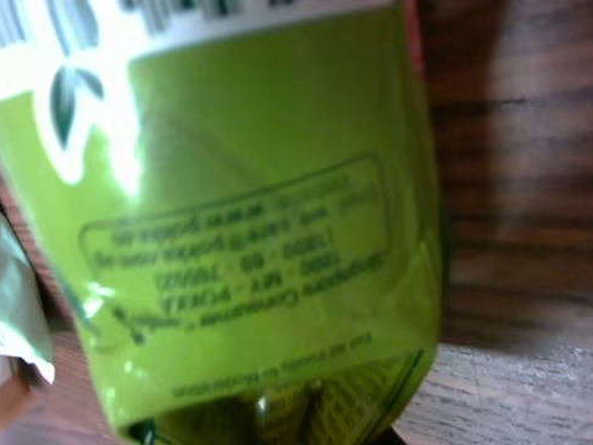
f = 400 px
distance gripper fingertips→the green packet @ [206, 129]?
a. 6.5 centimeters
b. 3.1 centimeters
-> a
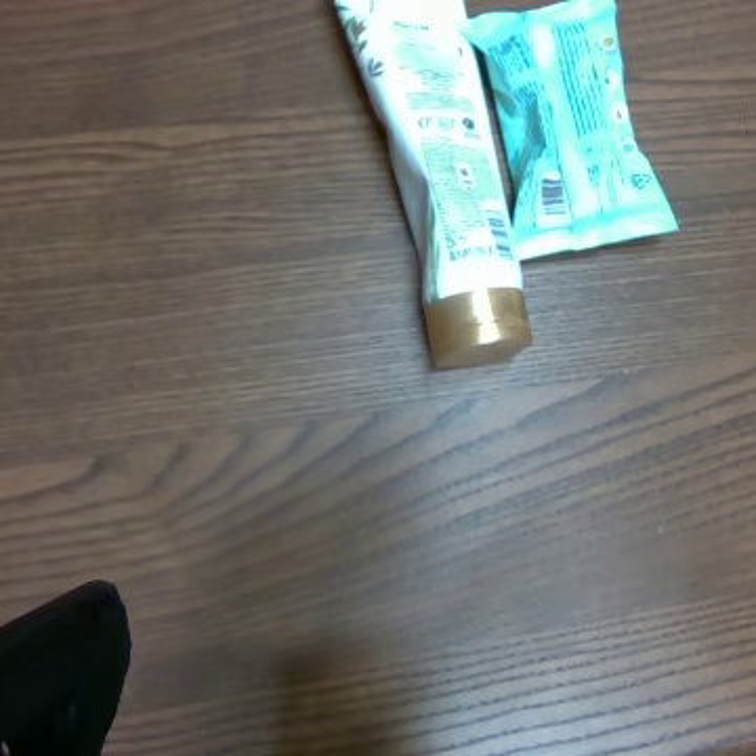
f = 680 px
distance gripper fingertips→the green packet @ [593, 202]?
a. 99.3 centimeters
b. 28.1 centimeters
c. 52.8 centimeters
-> b
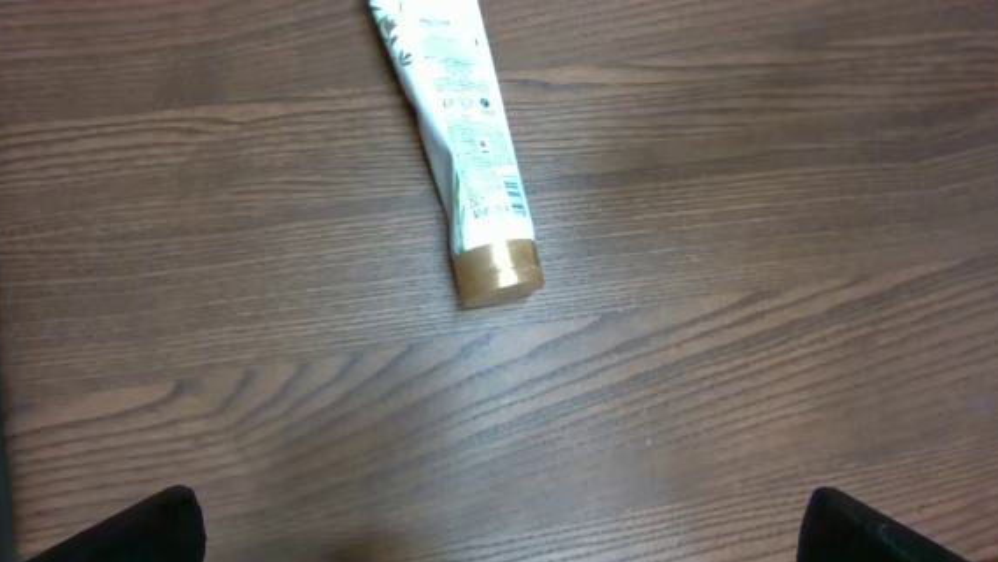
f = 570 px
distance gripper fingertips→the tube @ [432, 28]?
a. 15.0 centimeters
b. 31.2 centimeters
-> b
